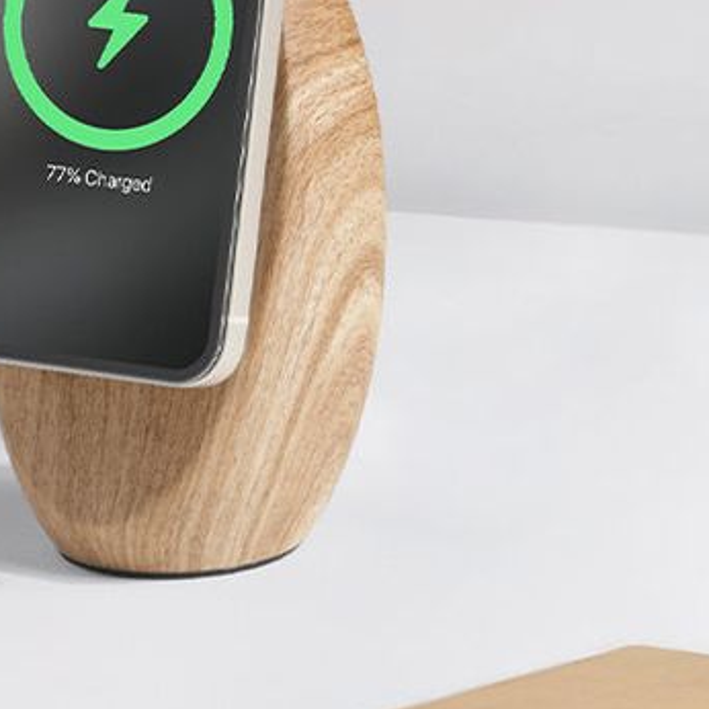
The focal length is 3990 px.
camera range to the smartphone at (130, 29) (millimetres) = 902
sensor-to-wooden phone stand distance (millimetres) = 906
